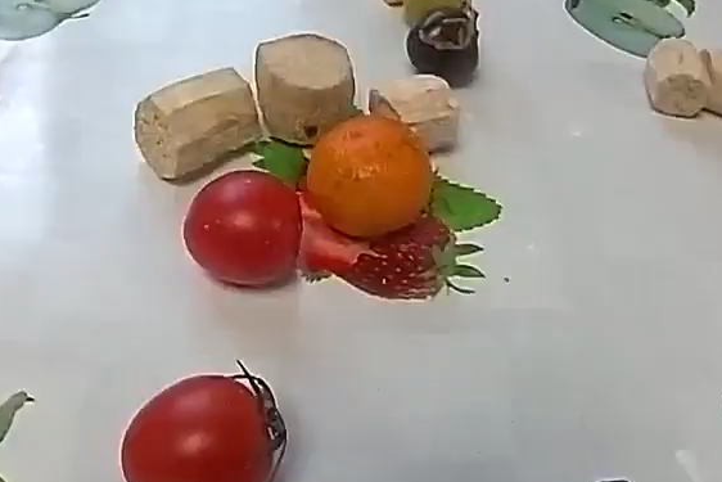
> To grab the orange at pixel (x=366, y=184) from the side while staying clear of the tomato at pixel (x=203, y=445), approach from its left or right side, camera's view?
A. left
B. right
B
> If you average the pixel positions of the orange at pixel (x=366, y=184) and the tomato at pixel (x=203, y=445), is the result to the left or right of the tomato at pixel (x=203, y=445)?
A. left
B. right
B
